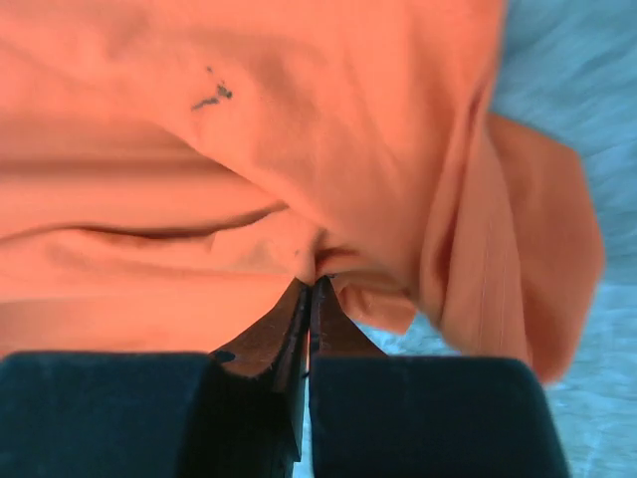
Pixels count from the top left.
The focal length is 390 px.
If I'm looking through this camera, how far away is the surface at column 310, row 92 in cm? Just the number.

13.8

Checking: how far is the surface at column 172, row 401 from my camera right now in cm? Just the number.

3.1

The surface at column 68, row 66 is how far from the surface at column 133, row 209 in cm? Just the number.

5.8

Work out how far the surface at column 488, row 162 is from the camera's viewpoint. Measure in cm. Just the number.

13.2

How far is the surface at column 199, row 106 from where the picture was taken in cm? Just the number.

14.2

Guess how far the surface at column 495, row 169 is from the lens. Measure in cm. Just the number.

13.3

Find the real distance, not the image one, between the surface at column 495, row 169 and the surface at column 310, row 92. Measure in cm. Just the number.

7.0

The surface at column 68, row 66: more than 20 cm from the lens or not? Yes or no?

no

